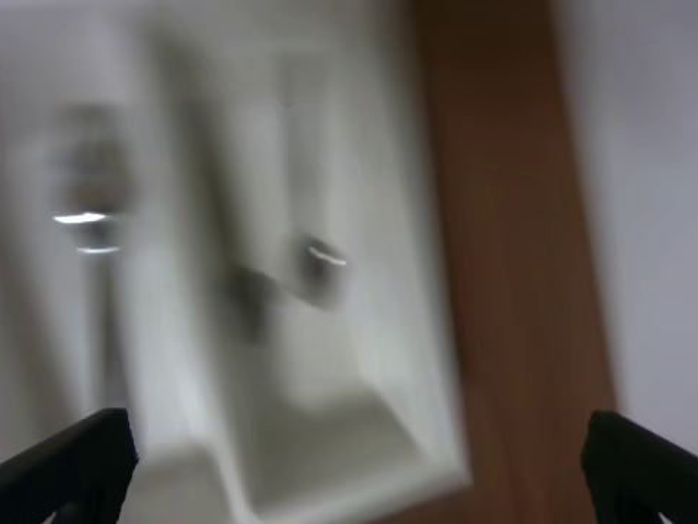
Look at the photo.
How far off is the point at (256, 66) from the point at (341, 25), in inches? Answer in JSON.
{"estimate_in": 2.0}

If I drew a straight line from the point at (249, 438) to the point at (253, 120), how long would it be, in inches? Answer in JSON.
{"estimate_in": 6.7}

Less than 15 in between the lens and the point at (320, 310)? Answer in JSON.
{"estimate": true}

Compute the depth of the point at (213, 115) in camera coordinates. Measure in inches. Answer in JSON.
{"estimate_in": 9.9}

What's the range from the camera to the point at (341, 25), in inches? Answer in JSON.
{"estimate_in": 9.3}

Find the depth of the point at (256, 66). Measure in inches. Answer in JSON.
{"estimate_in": 10.0}

